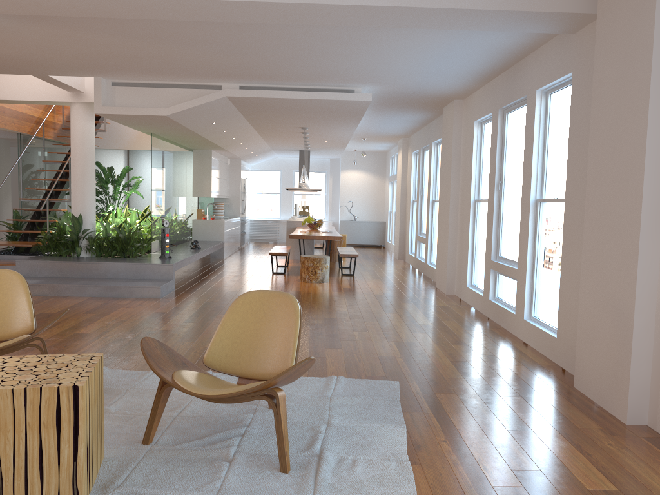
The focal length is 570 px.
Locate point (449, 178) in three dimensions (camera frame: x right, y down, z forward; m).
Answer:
(1.68, -0.97, 8.03)

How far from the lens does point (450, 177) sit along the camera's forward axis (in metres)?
7.99

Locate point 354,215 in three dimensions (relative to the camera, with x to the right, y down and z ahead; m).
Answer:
(0.69, -0.92, 16.40)

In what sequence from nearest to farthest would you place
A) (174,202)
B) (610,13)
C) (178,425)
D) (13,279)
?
(178,425), (610,13), (13,279), (174,202)

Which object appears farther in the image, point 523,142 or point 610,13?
point 523,142

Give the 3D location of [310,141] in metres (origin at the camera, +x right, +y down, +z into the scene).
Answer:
(-0.40, -2.25, 12.15)

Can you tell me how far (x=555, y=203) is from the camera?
4944mm

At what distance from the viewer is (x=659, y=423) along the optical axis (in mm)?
3258

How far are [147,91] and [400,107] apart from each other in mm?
3682

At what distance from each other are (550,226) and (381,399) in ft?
7.93

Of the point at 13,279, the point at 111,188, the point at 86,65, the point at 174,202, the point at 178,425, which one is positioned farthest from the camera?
the point at 111,188

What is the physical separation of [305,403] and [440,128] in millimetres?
6707

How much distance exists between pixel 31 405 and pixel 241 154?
452 inches

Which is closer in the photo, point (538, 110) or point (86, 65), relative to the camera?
point (538, 110)

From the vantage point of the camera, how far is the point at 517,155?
591 centimetres

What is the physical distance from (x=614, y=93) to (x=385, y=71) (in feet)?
10.1

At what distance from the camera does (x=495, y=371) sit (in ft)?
14.4

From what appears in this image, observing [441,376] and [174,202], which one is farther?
[174,202]

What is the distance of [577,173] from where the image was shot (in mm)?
4369

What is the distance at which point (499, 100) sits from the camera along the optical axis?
6.30 m

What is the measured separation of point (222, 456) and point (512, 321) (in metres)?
3.77

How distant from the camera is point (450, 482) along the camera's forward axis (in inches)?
103

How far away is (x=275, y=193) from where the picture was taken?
1711 cm
